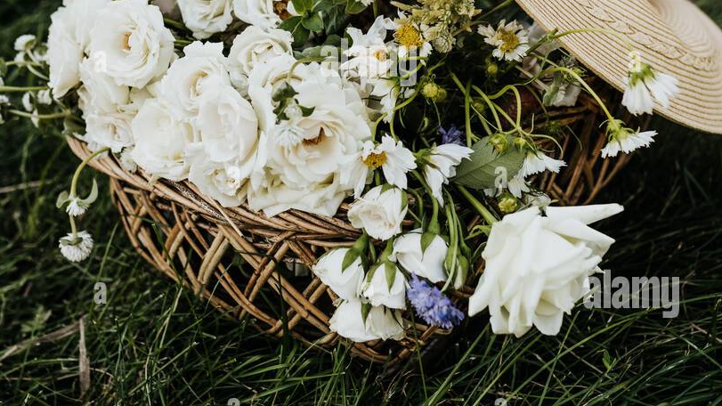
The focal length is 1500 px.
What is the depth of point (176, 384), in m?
1.048
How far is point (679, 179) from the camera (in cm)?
117.4
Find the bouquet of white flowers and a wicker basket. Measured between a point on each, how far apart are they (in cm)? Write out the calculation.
Bouquet of white flowers: pixel (322, 122), depth ≈ 90.8 cm
Wicker basket: pixel (296, 239), depth ≈ 93.4 cm
Difference in the image plane ≈ 7.5 cm
Depth difference = 93.4 − 90.8 = 2.6 cm
Straight-line distance = √(difference in the image plane² + depth difference²) = √(7.5² + 2.6²) = 7.9 cm
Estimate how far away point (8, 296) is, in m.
1.149
